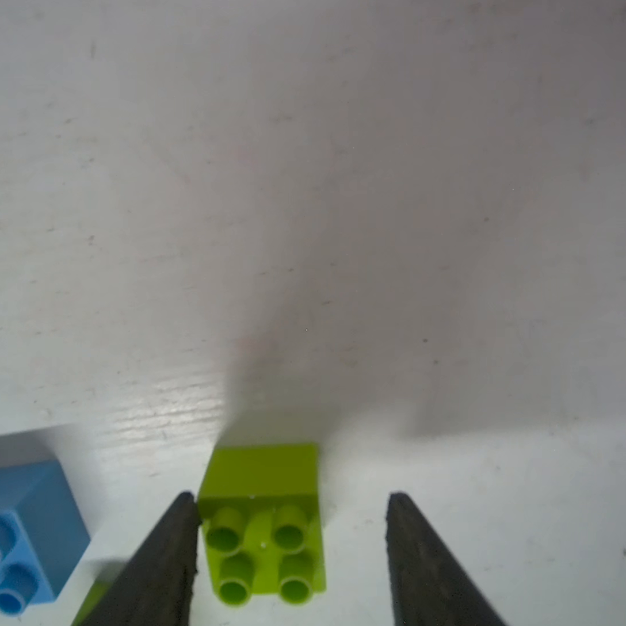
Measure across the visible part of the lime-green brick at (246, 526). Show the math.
Real size ≈ 2.7 cm
Opposite edges: (202, 529), (320, 521)
Apparent size = √((320 − 202)² + (529 − 521)²) = 118 px
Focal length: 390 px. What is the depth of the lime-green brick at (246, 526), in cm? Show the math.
Depth = focal length × real size ÷ apparent size = 390 × 2.7 ÷ 118 = 8.9 cm
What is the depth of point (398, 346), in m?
0.109
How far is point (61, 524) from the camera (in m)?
0.116
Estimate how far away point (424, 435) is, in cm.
11.7
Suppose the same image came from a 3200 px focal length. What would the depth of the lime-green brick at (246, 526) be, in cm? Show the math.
Depth = focal length × real size ÷ apparent size = 3200 × 2.7 ÷ 118 = 73.2 cm
